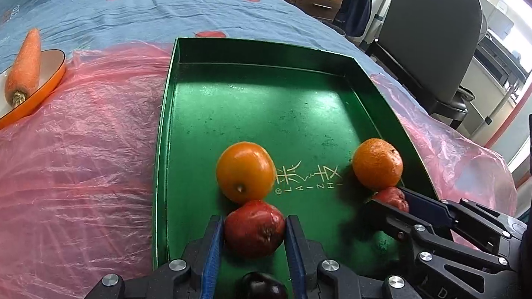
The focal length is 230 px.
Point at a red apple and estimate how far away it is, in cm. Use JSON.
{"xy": [255, 228], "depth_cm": 10.6}
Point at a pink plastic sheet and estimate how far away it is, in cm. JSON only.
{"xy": [83, 218], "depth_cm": 11.3}
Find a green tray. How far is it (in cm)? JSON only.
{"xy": [309, 104], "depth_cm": 22.3}
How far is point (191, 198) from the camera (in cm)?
14.5
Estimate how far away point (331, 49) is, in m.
0.32
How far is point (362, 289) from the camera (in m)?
0.07
